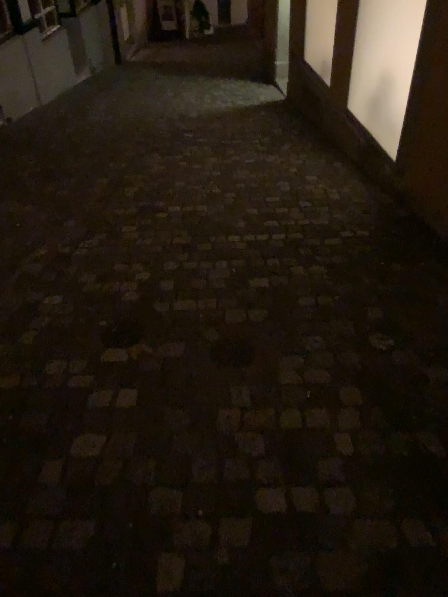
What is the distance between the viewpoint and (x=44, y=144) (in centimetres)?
479

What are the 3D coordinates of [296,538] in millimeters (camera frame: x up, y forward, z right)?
(-632, 1261, 188)

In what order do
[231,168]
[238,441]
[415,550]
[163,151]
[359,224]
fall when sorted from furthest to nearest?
1. [163,151]
2. [231,168]
3. [359,224]
4. [238,441]
5. [415,550]

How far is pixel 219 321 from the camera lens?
2.13m

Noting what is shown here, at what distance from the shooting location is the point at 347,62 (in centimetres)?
410

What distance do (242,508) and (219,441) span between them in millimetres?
255

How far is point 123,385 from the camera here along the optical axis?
1.80 m

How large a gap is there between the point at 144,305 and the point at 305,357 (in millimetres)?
792

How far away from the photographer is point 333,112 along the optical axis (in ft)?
14.6

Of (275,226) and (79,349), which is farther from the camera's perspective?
(275,226)

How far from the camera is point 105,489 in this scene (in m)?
1.41

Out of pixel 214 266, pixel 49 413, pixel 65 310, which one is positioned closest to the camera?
pixel 49 413

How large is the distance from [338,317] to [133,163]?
2707 mm

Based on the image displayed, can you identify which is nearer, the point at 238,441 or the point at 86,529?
the point at 86,529

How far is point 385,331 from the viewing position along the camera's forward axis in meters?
2.01

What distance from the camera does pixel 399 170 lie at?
3.13 meters

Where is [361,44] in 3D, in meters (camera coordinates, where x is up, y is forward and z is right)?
(1.89, 3.76, 1.06)

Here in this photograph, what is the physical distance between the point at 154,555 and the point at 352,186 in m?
2.93

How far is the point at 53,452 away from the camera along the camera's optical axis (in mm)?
1540

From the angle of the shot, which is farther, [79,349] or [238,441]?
[79,349]

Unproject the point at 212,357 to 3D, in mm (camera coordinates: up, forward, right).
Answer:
(-254, 1933, -42)

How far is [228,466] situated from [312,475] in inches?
9.7

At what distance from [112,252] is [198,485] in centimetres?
165
